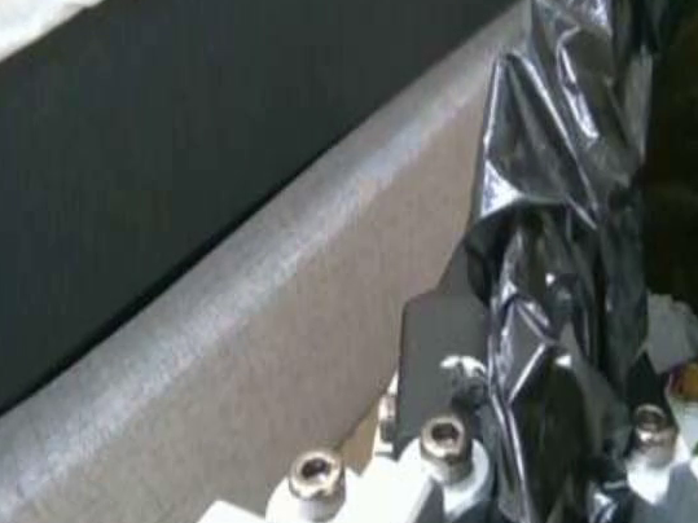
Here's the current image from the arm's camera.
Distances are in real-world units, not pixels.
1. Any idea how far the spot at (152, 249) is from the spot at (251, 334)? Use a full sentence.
Taking depth into account, the spot at (152, 249) and the spot at (251, 334) are 7.3 cm apart.
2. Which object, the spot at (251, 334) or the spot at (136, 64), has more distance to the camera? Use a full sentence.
Between the spot at (251, 334) and the spot at (136, 64), the greater distance from the camera belongs to the spot at (251, 334).
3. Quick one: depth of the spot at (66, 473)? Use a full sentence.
The spot at (66, 473) sits 37.4 cm from the camera.
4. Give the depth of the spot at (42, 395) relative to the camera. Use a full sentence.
The spot at (42, 395) lies at roughly 38.2 cm from the camera.
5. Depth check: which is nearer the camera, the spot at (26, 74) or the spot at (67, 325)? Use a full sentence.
Depth-wise, of the spot at (26, 74) and the spot at (67, 325), the nearer is the spot at (26, 74).
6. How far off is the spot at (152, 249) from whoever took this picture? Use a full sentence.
The distance from the camera to the spot at (152, 249) comes out to 39.5 cm.
